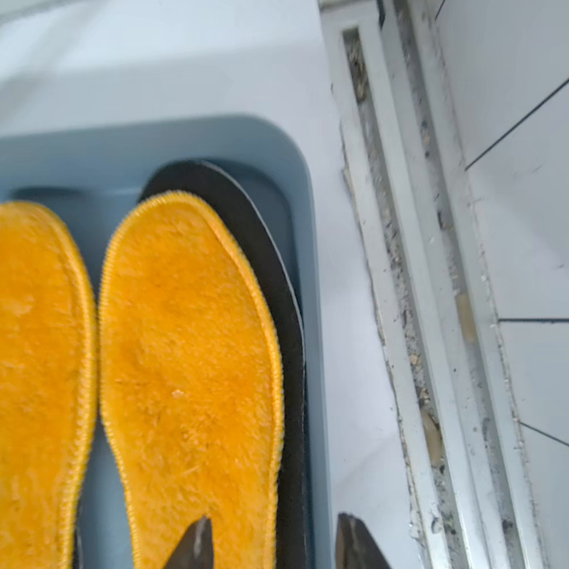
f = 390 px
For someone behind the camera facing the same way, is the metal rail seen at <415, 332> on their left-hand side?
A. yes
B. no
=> B
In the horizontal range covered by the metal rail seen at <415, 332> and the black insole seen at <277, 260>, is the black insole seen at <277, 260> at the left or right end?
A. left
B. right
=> A
